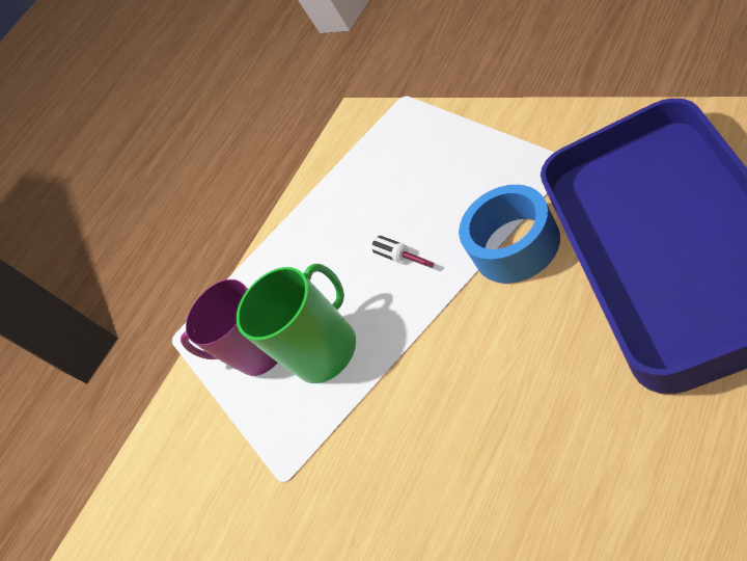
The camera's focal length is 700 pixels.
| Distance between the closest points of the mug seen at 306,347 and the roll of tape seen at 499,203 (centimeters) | 15.2 centimeters |
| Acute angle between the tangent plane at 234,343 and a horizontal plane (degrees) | 88° |
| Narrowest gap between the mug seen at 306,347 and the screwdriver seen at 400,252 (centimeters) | 6.8 centimeters |
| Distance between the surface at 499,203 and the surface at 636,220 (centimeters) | 14.9 centimeters |
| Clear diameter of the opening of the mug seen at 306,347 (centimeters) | 8.7 centimeters |
